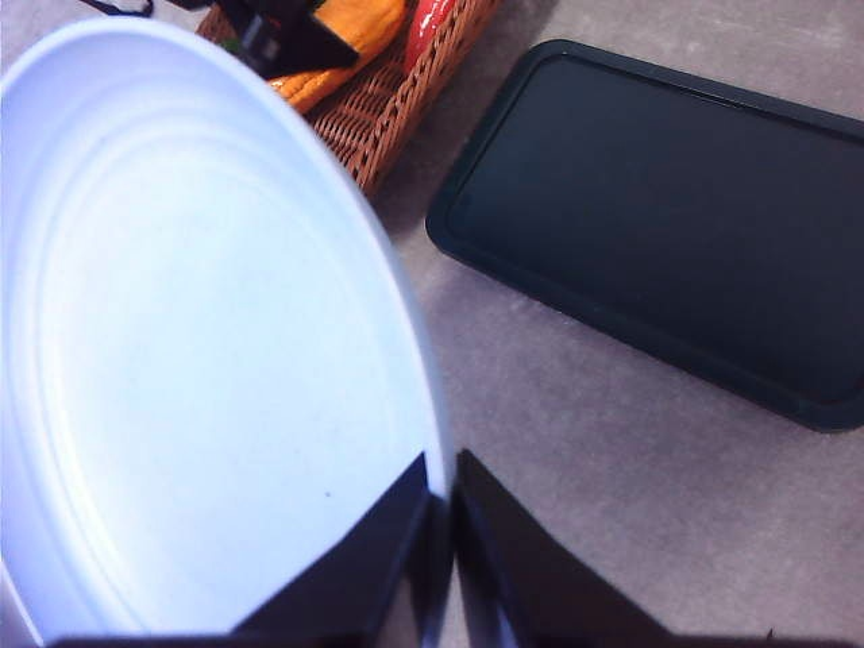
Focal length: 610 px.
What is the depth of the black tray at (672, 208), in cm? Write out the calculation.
Real size ≈ 16.5 cm
Edge pixels: (634, 344), (750, 91)
Size in pixels = √((750 − 634)² + (344 − 91)²) = 278 px
Depth = focal length × real size / size in pixels = 610 × 16.5 / 278 = 36.2 cm
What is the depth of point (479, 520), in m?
0.090
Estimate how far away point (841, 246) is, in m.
0.313
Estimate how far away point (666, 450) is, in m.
0.312
